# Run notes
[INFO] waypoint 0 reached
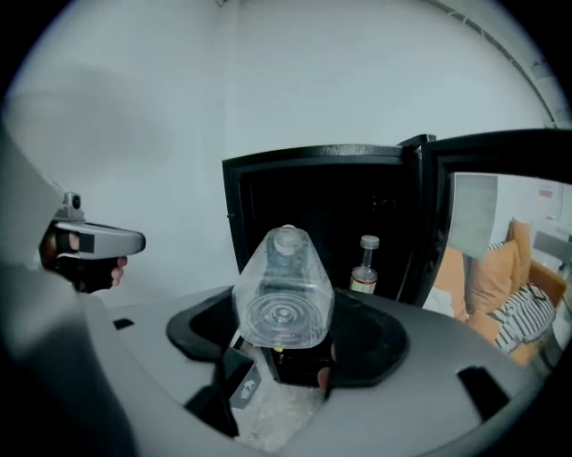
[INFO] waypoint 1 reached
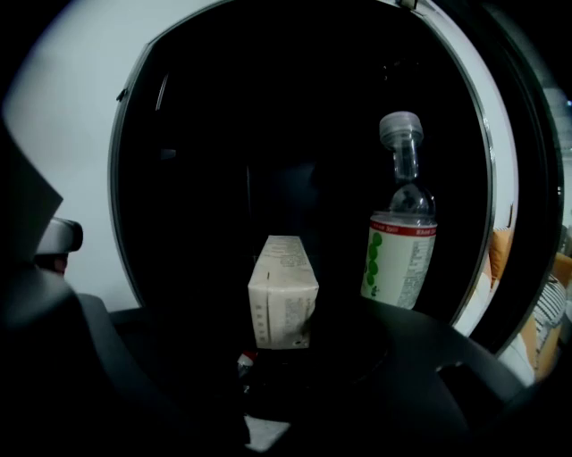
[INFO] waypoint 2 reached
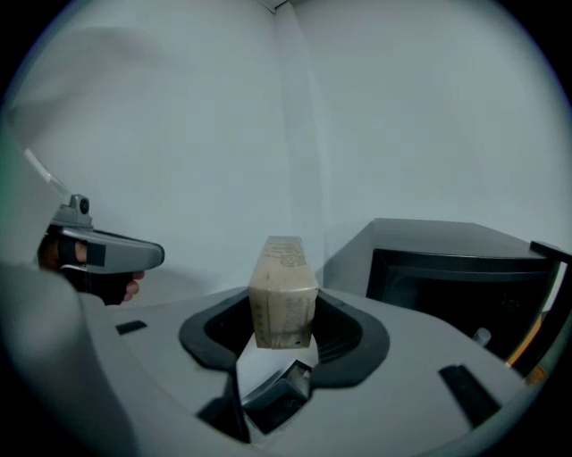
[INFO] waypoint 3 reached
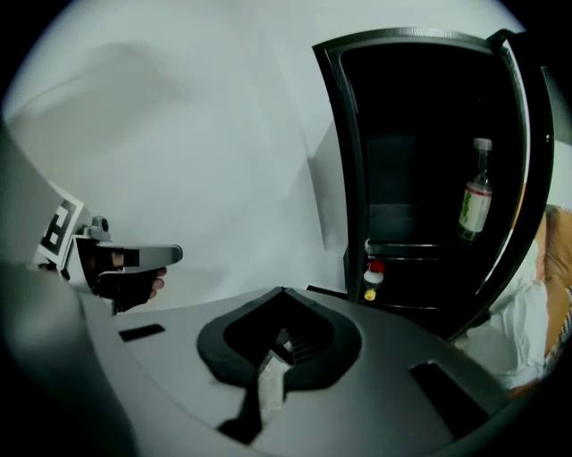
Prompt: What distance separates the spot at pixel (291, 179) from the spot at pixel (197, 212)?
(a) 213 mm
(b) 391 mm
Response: b

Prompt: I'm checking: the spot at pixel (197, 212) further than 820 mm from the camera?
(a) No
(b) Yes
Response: a

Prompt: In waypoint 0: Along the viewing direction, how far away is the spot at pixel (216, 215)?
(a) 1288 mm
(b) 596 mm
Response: b

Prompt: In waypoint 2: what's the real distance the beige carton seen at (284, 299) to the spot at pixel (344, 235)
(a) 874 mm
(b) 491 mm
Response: b

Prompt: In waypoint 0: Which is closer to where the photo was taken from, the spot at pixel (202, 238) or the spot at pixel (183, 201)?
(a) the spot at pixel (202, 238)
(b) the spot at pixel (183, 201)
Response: b

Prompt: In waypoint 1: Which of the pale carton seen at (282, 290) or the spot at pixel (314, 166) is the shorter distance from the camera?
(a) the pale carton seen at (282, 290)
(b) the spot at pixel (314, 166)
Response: a

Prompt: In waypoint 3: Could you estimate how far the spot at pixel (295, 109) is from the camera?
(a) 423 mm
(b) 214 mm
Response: a

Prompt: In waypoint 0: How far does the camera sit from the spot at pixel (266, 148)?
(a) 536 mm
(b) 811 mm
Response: a

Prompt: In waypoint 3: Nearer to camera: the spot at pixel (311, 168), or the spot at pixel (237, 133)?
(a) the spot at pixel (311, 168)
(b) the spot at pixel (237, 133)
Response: b

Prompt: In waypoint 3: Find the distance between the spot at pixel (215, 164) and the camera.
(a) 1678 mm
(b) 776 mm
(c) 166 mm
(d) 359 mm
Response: d

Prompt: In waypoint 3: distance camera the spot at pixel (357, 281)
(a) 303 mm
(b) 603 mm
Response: a

